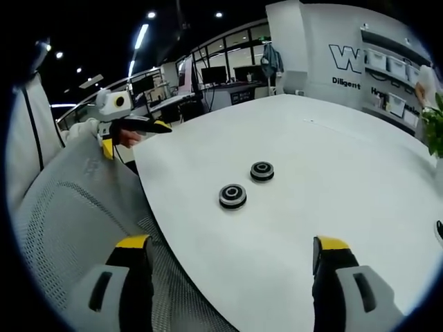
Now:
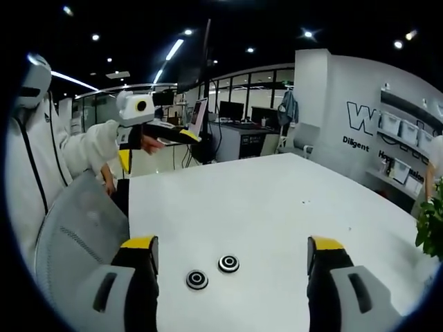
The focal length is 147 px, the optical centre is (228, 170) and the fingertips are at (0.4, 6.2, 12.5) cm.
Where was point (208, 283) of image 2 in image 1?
[245, 198]
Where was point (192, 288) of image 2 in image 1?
[229, 206]
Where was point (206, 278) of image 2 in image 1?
[244, 191]
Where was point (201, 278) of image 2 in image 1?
[238, 191]
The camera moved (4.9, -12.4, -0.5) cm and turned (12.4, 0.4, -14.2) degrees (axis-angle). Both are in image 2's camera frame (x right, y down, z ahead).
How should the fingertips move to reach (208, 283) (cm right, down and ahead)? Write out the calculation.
Same point in image 1: (245, 198)
Lens distortion: too large to triangulate
Depth ≈ 22.4 cm
Right of the camera ≈ -4.2 cm
Down from the camera ≈ 22.6 cm
From the fingertips = (right, down, depth) − fingertips = (-4.2, 22.6, 22.4) − (0.4, 6.2, 12.5) = (-4.6, 16.4, 9.9) cm
Between the fingers? no
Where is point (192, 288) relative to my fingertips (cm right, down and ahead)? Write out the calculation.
Same point in image 1: (229, 206)
Lens distortion: too large to triangulate
Depth ≈ 20.6 cm
Right of the camera ≈ -6.9 cm
Down from the camera ≈ 22.6 cm
From the fingertips = (right, down, depth) − fingertips = (-6.9, 22.6, 20.6) − (0.4, 6.2, 12.5) = (-7.3, 16.4, 8.1) cm
Between the fingers? no
